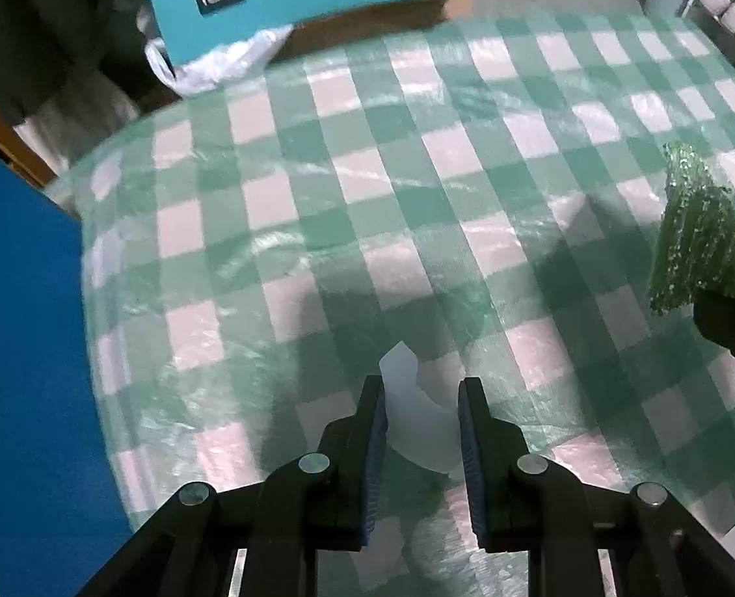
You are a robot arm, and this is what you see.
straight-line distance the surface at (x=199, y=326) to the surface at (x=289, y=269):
6.1 cm
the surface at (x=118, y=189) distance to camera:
23.5 cm
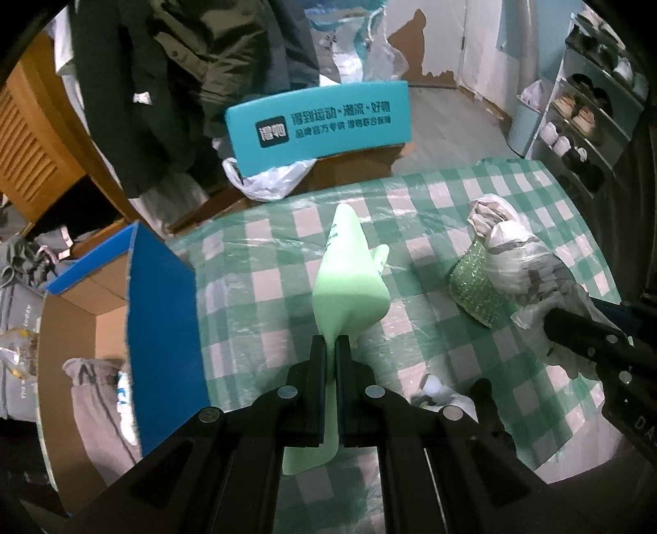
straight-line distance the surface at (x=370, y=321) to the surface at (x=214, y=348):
17.6 cm
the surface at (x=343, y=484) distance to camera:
17.0 cm
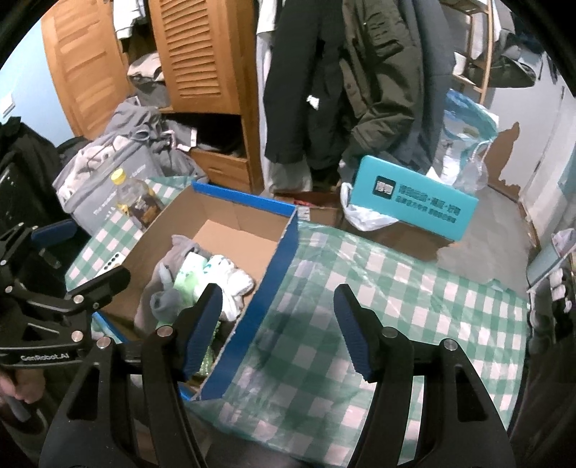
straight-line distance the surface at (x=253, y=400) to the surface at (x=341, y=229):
65.4 cm
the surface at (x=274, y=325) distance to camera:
32.9 cm
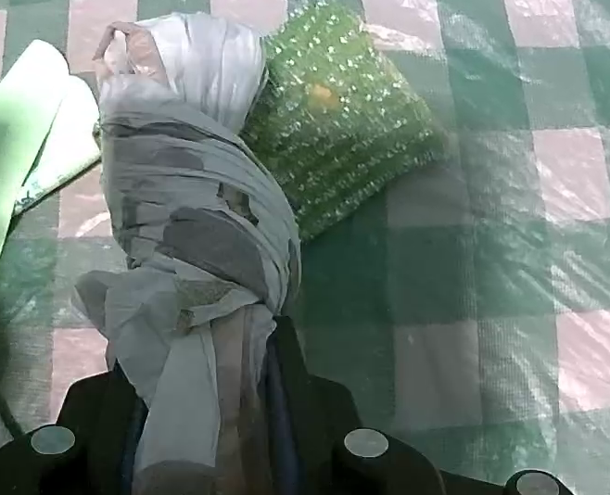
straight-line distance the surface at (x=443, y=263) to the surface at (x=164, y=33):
11.9 cm
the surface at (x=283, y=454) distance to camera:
8.2 cm
